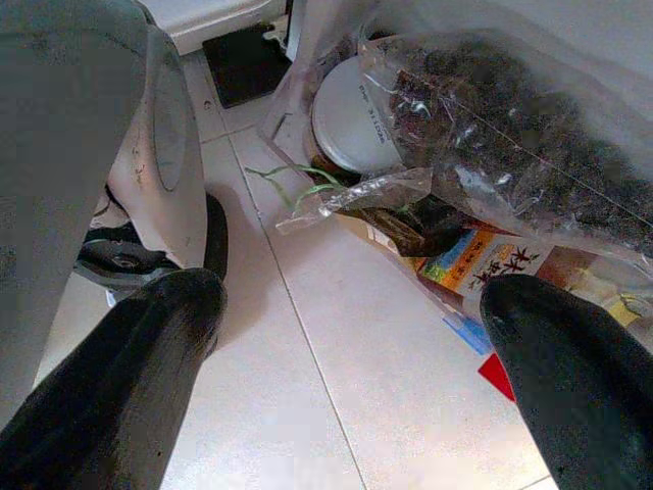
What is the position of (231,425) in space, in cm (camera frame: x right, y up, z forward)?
(-12.4, -23.9, 53.5)

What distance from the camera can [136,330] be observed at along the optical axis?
2.73 inches

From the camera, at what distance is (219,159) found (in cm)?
53.7

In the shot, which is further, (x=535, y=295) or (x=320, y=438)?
(x=320, y=438)

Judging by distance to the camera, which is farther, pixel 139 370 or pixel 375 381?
pixel 375 381

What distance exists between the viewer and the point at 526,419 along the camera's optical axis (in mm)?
86

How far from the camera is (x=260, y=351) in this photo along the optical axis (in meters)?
0.53

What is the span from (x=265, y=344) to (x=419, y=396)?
218 millimetres

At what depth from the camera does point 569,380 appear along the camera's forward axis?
71 mm

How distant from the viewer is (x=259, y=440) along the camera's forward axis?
539 mm

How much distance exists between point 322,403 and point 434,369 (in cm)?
15.5

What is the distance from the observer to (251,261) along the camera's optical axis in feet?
1.75

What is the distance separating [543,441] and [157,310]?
0.08m

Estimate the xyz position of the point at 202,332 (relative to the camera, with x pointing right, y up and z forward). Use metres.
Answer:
(-0.027, -0.020, 0.090)

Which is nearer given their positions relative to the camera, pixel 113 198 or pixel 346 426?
pixel 113 198

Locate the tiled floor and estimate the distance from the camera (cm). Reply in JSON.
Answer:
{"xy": [305, 409], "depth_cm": 54.1}

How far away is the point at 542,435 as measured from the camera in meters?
0.08
